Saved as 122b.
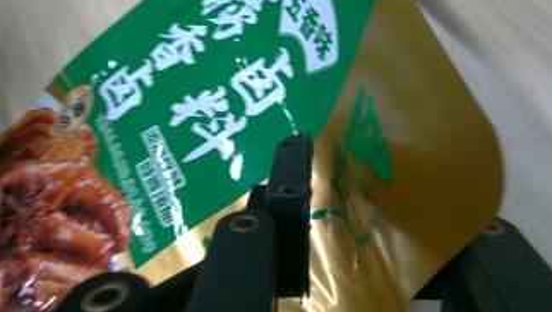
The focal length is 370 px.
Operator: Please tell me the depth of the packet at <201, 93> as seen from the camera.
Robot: 0.141m
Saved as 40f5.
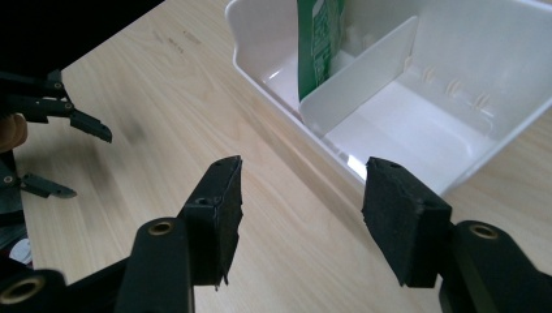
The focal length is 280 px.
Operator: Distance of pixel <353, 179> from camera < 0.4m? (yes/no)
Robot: Yes
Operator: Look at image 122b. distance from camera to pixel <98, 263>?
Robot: 0.140m
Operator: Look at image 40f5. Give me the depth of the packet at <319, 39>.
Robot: 0.196m
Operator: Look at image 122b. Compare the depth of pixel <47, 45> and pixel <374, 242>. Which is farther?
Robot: Pixel <47, 45>
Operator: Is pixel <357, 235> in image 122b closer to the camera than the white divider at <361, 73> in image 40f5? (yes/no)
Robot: Yes
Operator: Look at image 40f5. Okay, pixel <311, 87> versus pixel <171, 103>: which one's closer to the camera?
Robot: Pixel <311, 87>
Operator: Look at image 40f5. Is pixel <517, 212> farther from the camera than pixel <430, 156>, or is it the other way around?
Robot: Pixel <430, 156>
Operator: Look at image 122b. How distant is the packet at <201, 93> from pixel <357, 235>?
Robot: 0.076m
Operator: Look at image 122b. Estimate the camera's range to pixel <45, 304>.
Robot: 0.145m
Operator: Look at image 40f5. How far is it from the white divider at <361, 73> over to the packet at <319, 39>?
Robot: 0.059m
